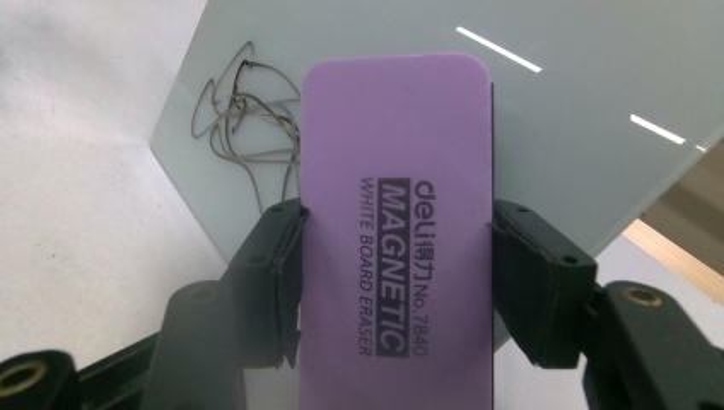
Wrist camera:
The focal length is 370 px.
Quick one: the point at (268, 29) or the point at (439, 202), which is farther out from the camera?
point at (268, 29)

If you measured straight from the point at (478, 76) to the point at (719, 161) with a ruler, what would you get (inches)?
60.8

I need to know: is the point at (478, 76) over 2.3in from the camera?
yes

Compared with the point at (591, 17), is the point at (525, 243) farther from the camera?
no

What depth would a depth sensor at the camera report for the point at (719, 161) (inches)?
45.7

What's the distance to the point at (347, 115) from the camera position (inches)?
3.5

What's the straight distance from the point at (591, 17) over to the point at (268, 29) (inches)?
5.2

